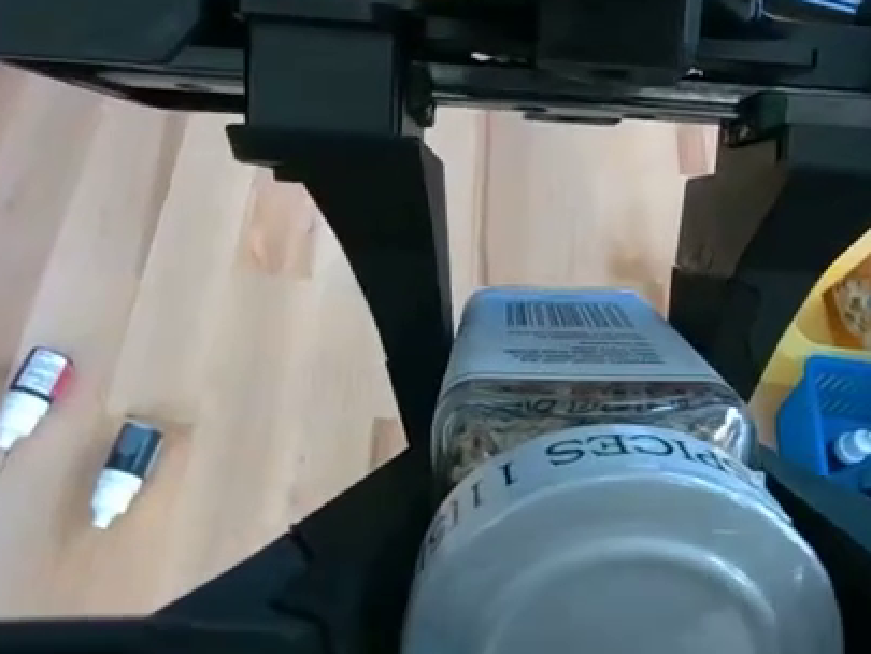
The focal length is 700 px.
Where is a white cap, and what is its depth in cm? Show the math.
Pixel: (117, 485)
Edges: (106, 528), (122, 472)
Size in pixels = √((122 - 106)² + (528 - 472)²) = 58 px
Real size ≈ 2.6 cm
Distance from the camera = focal length × real size / size in pixels = 700 × 2.6 / 58 = 31.4 cm
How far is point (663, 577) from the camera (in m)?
0.064
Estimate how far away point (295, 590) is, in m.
0.063
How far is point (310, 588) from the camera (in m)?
0.063
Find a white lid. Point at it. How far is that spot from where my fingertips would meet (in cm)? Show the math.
Where the fingertips would meet: at (599, 480), depth ≈ 10.9 cm
White lid: at (624, 620), depth ≈ 6.5 cm
Ahead = object depth - fingertip depth = 6.5 - 10.9 = -4.4 cm
Right of the fingertips ≈ -0.2 cm
Down from the fingertips ≈ 0.6 cm
Straight-line distance = √(ahead² + right² + down²) = √((-4.4)² + (-0.2)² + 0.6²) = 4.4 cm
